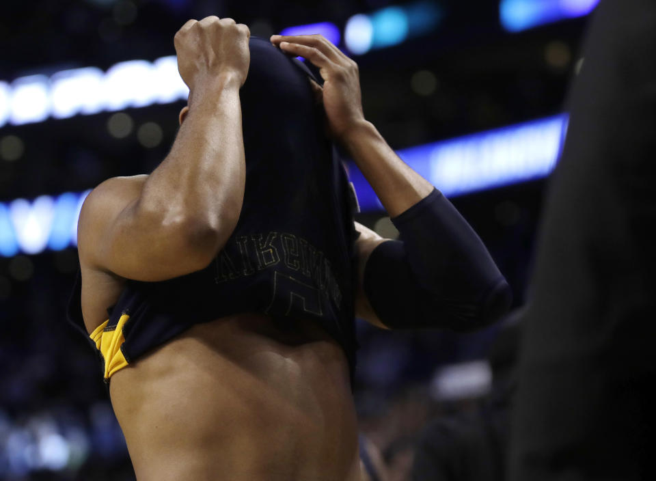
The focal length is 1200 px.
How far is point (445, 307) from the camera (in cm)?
188.7
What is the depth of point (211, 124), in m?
1.691
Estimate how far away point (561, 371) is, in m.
1.090
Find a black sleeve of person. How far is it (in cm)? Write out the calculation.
Location: (434, 272)
Edge pixels: (380, 244), (506, 311)
Span in the image = sqrt((506 - 380)**2 + (311 - 244)**2) = 143 px
Actual span ~ 22.0 cm
Depth = focal length * actual span / span in the image = 1200 * 22.0 / 143 = 184.6 cm
